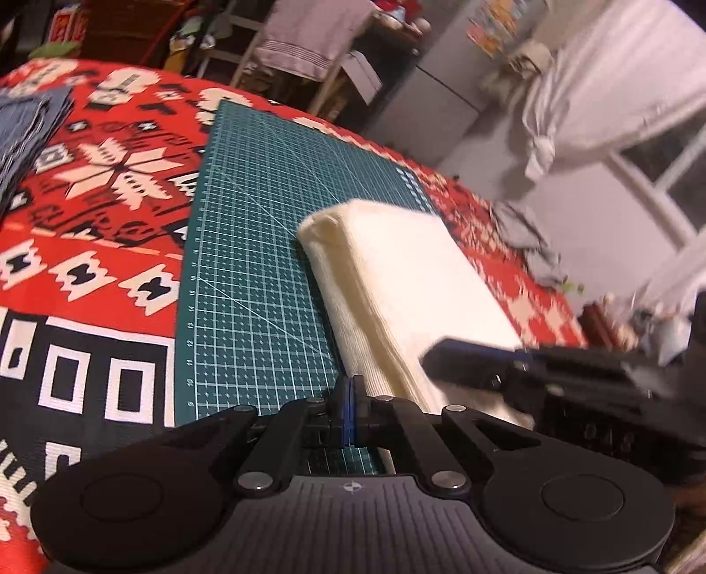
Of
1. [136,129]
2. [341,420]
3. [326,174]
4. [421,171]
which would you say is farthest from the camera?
[421,171]

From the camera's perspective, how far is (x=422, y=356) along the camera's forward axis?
16.3 centimetres

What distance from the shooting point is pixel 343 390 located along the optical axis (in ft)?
0.42

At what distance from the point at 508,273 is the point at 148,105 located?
0.51 m

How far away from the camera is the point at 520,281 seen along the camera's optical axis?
1.482ft

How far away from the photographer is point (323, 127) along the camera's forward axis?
1.346 ft

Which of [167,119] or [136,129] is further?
[167,119]

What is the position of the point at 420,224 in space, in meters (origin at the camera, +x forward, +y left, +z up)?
(0.240, -0.051, 0.064)

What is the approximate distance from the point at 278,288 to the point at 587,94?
162.4 centimetres

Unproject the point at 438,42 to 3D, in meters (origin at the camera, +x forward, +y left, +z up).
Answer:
(1.126, -0.403, 1.244)

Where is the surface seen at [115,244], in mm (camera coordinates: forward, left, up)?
(149, 136, 36)

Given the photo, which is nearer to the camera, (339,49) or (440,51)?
(339,49)

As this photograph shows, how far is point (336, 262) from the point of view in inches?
7.25

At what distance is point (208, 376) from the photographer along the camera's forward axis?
0.463 feet

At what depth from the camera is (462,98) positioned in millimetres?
1407

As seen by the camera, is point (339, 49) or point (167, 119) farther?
point (339, 49)

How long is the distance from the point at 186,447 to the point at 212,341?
0.295 feet

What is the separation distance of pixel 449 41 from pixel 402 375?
1.67 metres

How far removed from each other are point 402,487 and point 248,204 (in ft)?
0.73

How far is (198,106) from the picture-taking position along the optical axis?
0.28 m

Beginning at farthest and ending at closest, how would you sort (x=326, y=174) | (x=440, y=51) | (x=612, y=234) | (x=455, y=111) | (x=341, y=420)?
(x=455, y=111) → (x=440, y=51) → (x=612, y=234) → (x=326, y=174) → (x=341, y=420)

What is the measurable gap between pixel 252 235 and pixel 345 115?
1.67m

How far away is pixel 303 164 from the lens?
0.31 m
